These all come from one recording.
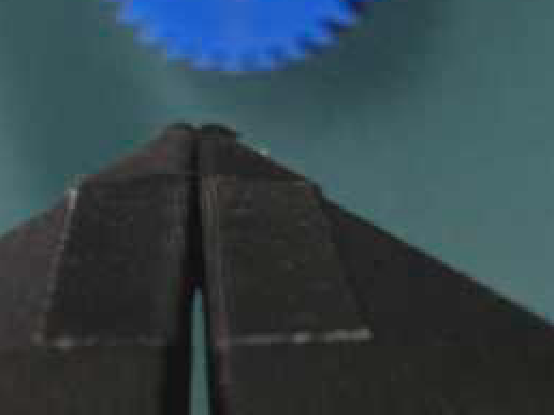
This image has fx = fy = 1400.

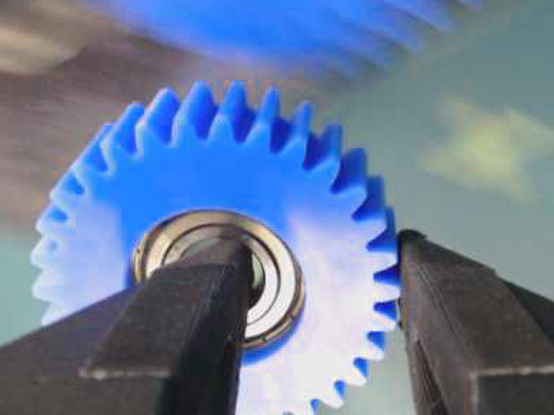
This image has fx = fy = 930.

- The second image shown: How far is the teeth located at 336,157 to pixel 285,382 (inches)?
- 1.7 inches
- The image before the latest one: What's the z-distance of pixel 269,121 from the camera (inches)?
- 11.9 inches
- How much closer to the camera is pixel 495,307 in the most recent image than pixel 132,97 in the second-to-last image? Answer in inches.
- 7.6 inches
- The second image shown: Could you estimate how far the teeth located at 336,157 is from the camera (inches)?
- 5.7 inches
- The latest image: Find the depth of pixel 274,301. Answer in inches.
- 6.2 inches
